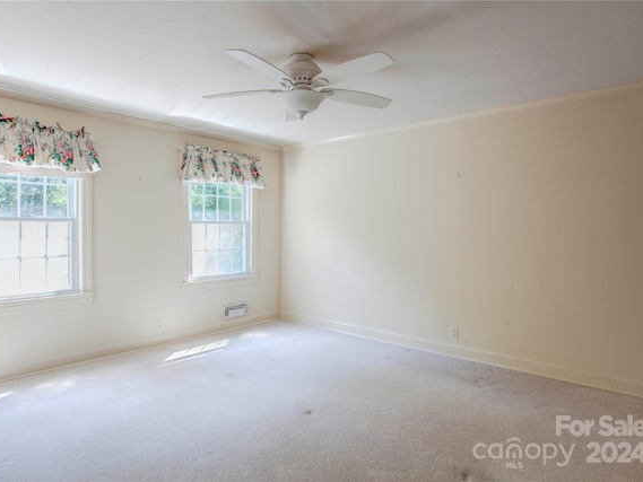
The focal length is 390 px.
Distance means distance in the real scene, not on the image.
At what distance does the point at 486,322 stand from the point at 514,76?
223 centimetres

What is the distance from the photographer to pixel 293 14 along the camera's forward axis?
6.67 ft

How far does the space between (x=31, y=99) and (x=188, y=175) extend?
1551 millimetres

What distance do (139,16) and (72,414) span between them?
2.61 metres

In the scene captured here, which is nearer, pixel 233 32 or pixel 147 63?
pixel 233 32

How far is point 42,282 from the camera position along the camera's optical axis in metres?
3.47

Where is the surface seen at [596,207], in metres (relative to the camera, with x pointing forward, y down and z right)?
(3.25, -0.28, 2.26)

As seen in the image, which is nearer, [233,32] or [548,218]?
[233,32]

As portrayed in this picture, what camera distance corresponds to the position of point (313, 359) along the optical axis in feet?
12.7

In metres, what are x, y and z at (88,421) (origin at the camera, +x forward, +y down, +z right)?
(2.57, 1.22, -1.57)

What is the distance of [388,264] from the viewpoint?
451 centimetres

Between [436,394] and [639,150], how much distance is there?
2.47 metres

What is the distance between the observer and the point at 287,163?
5.47 m

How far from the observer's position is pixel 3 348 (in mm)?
3206

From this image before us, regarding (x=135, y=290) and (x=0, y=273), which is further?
(x=135, y=290)

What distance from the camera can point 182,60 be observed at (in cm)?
257

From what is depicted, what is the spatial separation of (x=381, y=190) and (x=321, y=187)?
90cm

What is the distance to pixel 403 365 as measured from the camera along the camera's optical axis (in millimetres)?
3758

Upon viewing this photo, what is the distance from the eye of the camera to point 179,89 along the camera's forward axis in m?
3.13

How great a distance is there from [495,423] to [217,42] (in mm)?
3058

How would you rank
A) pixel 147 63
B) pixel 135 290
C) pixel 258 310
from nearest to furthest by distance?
pixel 147 63
pixel 135 290
pixel 258 310

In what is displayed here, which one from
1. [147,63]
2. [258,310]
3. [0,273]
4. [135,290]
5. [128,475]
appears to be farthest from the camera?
[258,310]

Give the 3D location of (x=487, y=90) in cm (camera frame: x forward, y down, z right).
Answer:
(321, -123, 136)
